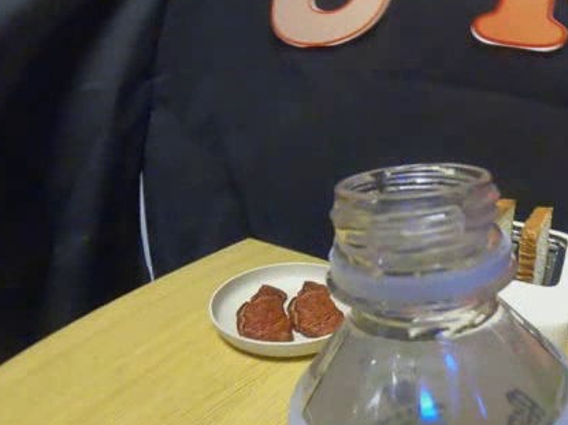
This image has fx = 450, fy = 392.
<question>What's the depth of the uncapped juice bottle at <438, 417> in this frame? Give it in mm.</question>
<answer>Approximately 61 mm</answer>
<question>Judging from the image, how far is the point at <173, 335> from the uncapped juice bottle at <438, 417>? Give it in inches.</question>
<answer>Approximately 20.2 in</answer>
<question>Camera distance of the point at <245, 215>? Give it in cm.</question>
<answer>Approximately 92.4 cm</answer>
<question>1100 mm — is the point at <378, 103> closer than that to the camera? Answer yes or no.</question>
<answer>Yes</answer>
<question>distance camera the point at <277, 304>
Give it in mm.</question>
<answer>Approximately 537 mm</answer>
